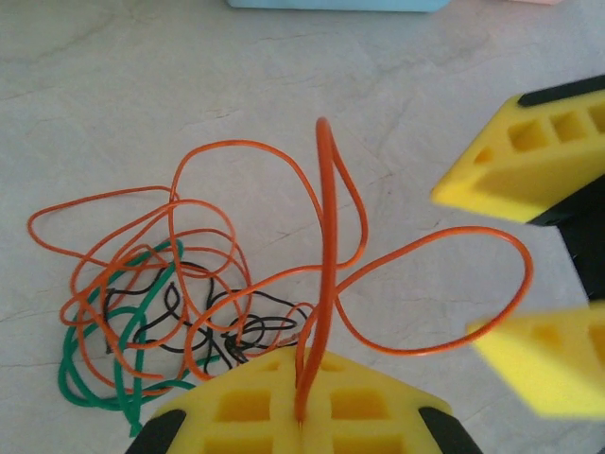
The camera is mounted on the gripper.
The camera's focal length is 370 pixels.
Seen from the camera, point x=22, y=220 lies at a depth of 168 millimetres.
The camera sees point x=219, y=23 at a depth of 226 millimetres.
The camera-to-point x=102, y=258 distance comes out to 180 millimetres.
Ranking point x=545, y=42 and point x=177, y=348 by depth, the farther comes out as point x=545, y=42.
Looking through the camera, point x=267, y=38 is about 239 millimetres away.
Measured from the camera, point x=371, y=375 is 75 millimetres away.
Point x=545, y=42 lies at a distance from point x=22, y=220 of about 493 millimetres.
